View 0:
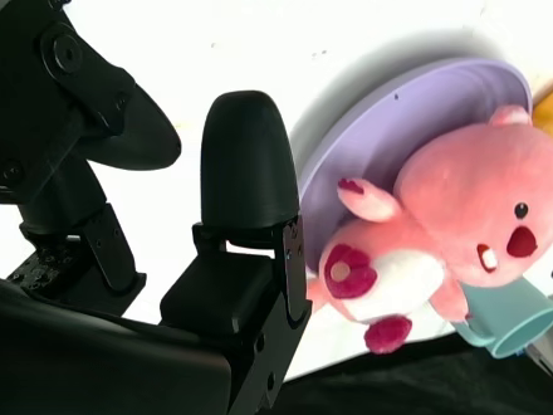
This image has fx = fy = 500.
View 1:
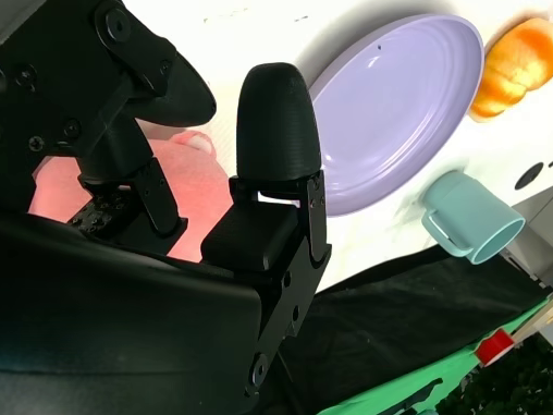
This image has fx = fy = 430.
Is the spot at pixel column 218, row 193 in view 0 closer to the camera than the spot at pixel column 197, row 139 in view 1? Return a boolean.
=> True
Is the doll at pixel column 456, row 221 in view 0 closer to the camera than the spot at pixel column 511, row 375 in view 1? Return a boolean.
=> True
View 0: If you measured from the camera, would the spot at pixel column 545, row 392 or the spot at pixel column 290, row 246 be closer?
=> spot at pixel column 290, row 246
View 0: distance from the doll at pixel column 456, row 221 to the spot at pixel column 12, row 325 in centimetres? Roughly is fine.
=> 30
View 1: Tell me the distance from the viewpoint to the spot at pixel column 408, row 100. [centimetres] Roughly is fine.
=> 38
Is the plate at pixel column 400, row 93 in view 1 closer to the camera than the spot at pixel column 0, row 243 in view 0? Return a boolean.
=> False
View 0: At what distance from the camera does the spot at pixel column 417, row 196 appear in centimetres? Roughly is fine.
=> 34
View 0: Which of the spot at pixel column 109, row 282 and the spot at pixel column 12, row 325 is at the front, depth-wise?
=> spot at pixel column 12, row 325
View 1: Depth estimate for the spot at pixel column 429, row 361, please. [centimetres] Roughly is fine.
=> 91
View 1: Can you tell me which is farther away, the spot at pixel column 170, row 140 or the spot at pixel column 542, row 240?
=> spot at pixel column 542, row 240
